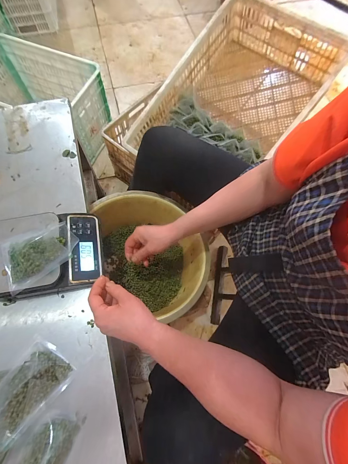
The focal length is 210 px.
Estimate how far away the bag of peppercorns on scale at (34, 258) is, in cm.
36.9
